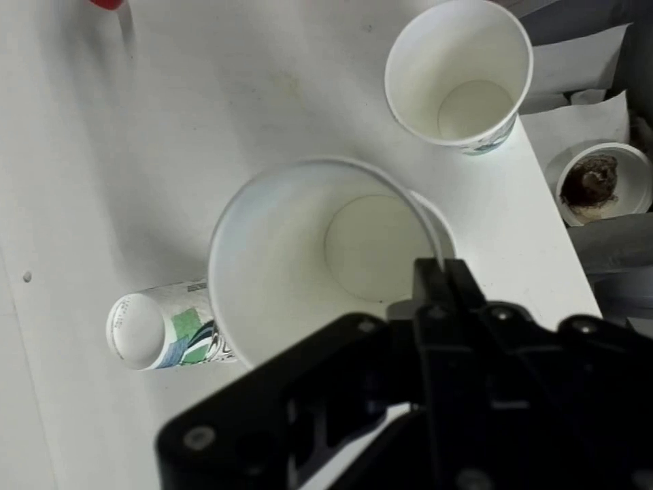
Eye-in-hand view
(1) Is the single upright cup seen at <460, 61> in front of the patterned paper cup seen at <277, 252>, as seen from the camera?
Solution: No.
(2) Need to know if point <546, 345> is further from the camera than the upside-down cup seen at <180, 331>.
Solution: No.
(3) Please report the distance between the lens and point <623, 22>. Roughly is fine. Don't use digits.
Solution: Seventy centimetres.
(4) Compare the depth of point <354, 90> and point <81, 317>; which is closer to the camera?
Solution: Point <354, 90>.
